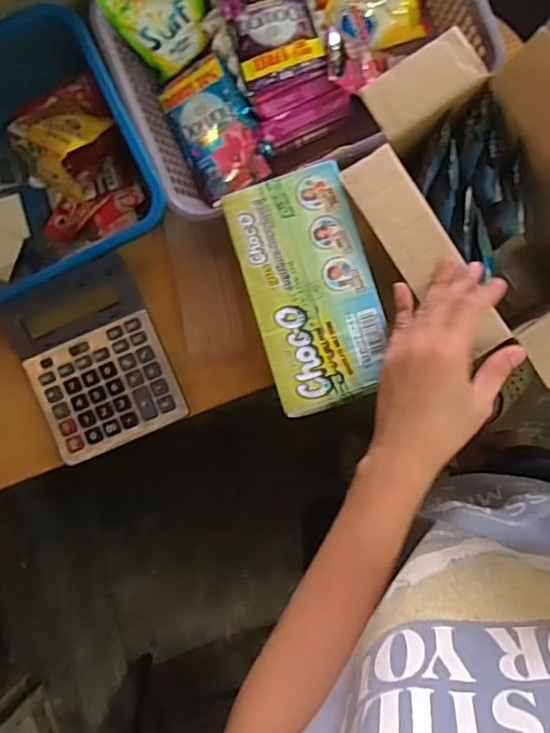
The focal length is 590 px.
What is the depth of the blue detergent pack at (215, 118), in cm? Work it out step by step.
Edges: (186, 68), (244, 189)
Actual span ≈ 13.8 cm
Span in pixels = √((244 − 186)² + (189 − 68)²) = 134 px
Depth = focal length × actual span / span in pixels = 590 × 13.8 / 134 = 60.8 cm
